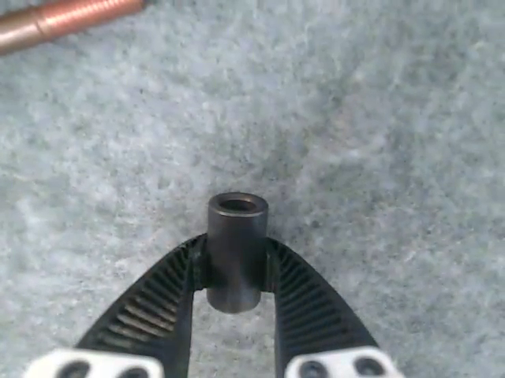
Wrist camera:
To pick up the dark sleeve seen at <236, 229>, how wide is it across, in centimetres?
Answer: 1.8 cm
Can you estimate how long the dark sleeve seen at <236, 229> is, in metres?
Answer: 0.040 m
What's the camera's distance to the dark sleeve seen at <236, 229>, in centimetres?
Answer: 10.6 cm
